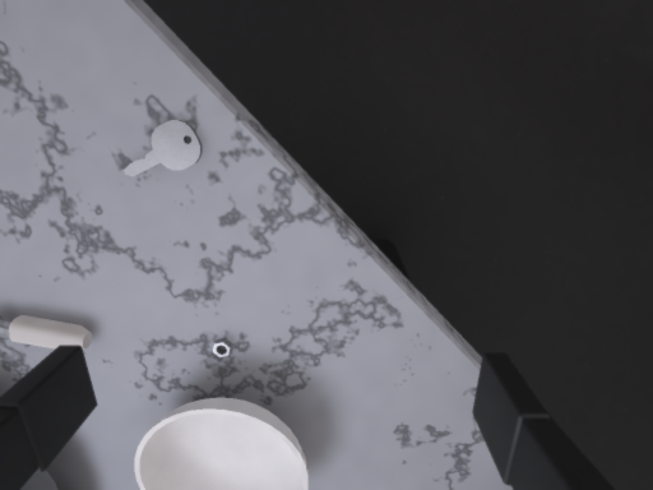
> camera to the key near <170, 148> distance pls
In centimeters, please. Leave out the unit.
18.5
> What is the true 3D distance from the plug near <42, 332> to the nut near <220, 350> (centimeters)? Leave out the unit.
10.0
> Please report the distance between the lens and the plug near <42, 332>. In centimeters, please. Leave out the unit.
21.2
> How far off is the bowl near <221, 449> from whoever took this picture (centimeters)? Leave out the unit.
24.8
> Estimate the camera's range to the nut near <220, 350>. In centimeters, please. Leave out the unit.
22.4
